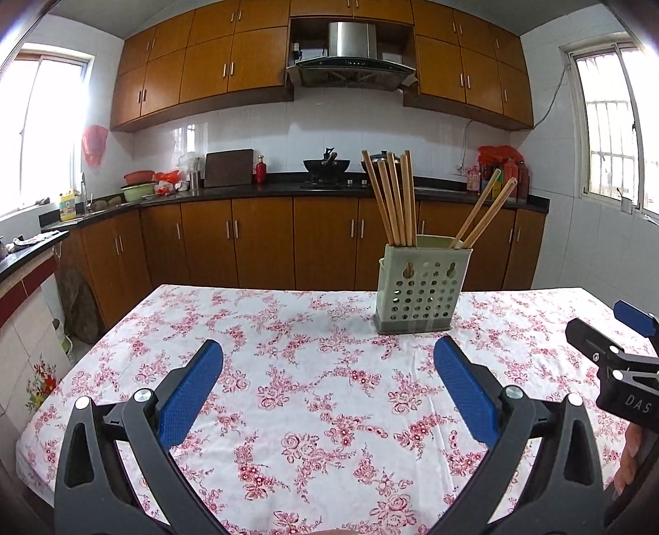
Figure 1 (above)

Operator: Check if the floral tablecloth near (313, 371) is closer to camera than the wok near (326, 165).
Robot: Yep.
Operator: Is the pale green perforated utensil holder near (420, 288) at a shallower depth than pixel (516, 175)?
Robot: Yep.
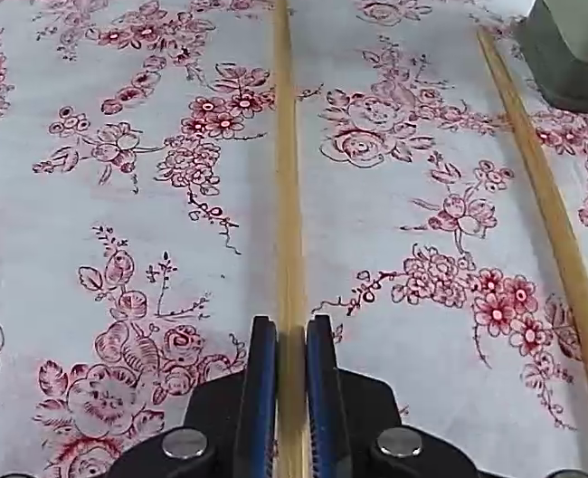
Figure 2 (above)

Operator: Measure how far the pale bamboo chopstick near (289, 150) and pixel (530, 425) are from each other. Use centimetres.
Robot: The distance is about 10 cm.
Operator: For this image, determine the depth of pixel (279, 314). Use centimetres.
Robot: The depth is 14 cm.
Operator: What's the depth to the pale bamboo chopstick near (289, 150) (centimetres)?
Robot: Approximately 17 cm.
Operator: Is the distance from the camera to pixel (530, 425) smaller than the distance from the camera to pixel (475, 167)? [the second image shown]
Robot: Yep.
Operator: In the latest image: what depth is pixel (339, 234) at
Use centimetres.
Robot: I'd estimate 15 cm.
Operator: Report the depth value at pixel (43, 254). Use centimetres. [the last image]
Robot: Looks like 14 cm.
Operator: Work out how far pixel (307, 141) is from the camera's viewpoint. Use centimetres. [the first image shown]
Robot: Estimated at 179 cm.
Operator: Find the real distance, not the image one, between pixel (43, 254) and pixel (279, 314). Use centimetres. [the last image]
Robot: Close to 6 cm.
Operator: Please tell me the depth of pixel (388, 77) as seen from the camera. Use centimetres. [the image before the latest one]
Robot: 136 cm or so.
